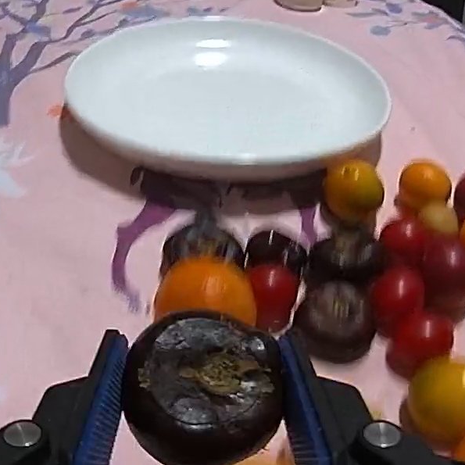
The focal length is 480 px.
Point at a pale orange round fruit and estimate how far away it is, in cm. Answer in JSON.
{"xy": [196, 284], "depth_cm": 20.2}
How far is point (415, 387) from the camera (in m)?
0.19
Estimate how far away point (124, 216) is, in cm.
29.3
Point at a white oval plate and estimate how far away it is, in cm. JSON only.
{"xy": [191, 97], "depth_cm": 39.4}
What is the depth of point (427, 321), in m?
0.21
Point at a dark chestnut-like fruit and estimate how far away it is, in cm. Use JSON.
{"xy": [200, 393], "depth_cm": 10.3}
